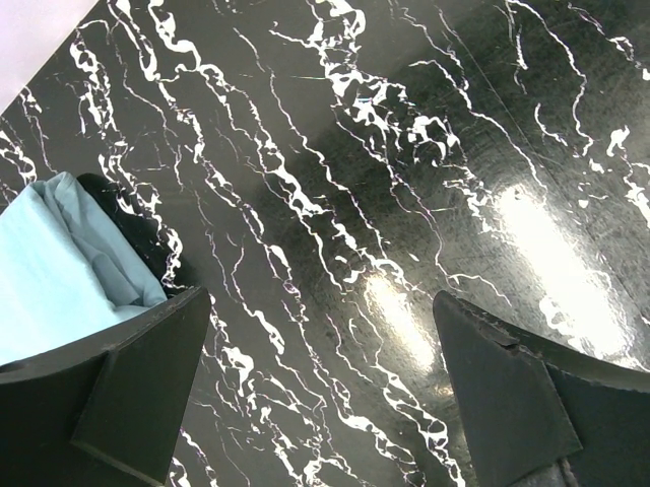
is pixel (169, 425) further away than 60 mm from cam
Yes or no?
Yes.
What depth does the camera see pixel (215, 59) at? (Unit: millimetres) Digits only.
394
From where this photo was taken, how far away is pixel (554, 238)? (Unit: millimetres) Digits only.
329
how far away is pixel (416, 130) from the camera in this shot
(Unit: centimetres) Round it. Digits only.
35
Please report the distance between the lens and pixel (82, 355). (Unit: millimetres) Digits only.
82
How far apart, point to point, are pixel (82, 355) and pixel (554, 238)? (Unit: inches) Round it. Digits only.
14
